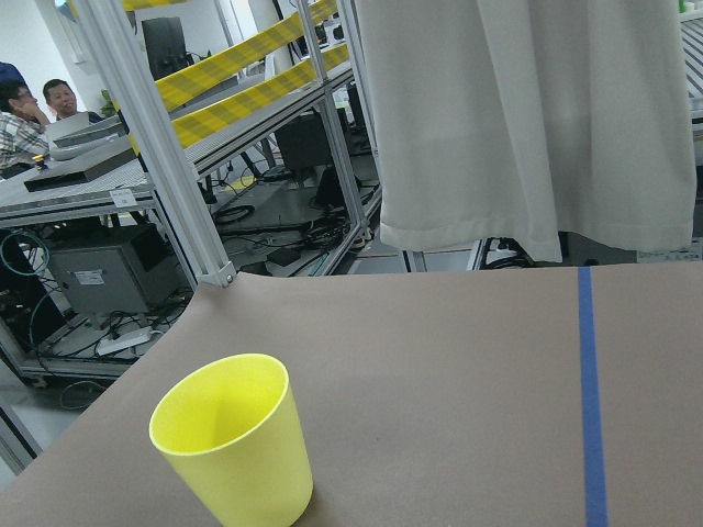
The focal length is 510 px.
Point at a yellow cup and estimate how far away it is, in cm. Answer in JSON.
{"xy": [225, 425], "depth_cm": 32.0}
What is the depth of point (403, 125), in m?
1.034
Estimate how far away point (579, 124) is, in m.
0.942
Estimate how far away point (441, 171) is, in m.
1.077
